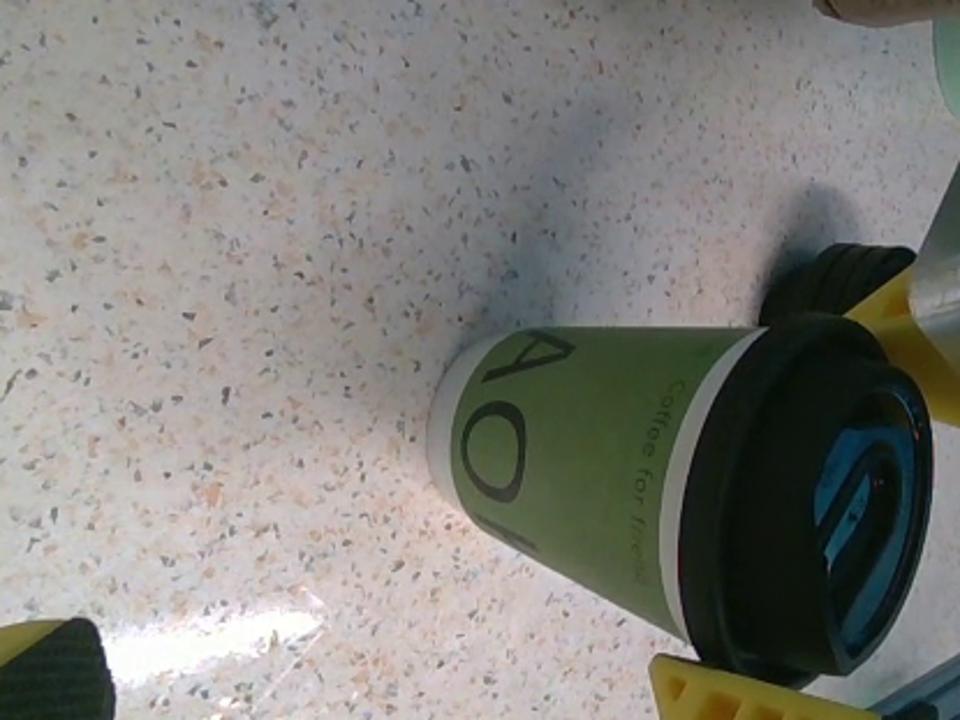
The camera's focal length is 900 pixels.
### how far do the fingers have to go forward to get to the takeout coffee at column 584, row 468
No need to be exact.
About 11 centimetres

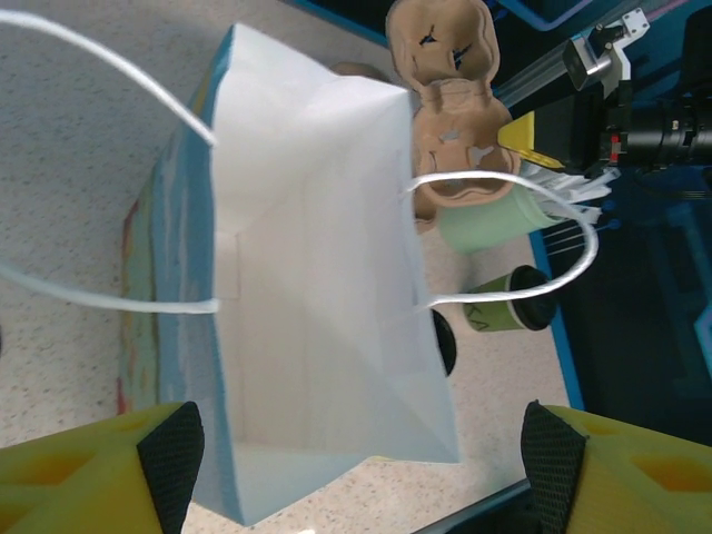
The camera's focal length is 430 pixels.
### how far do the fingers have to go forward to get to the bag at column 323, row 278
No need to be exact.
About 20 centimetres

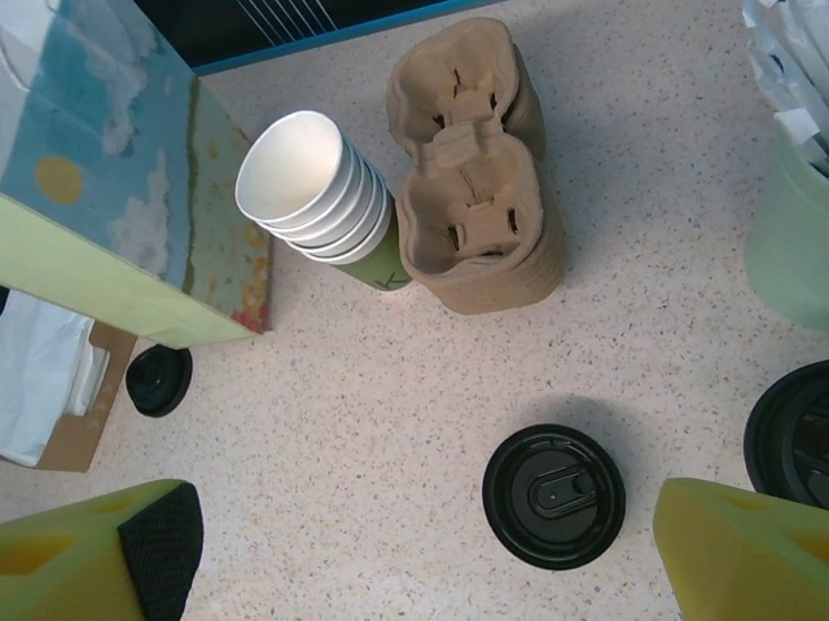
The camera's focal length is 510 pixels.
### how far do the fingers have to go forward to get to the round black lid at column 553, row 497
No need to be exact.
About 18 centimetres

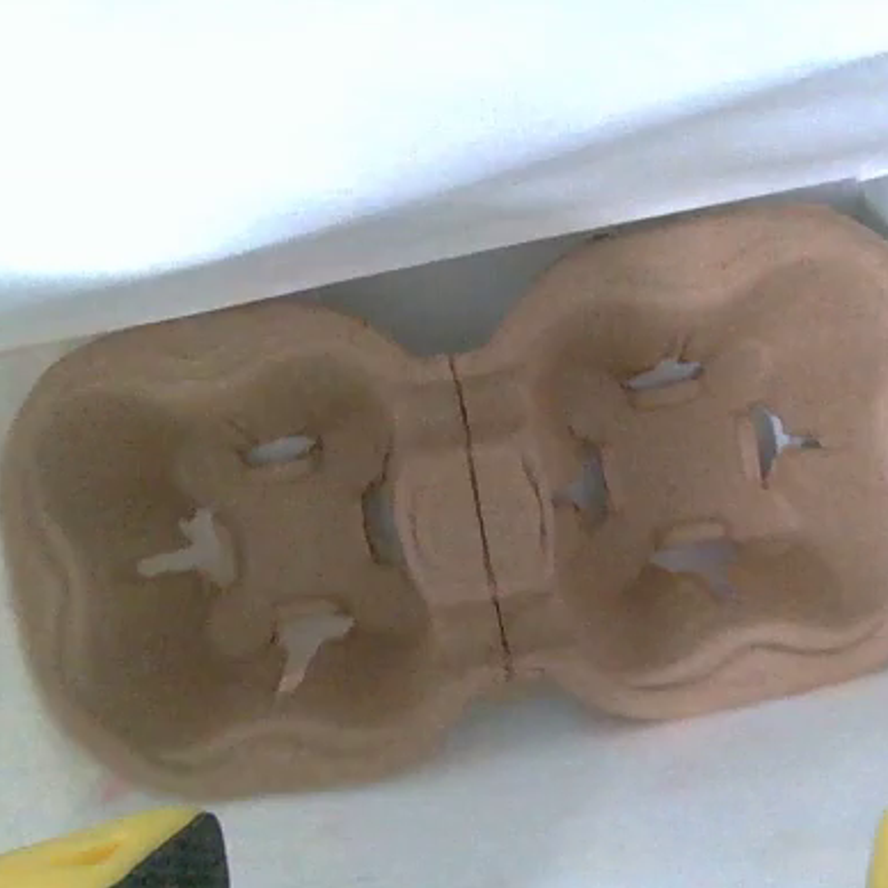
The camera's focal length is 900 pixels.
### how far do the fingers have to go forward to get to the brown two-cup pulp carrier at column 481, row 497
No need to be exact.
About 11 centimetres

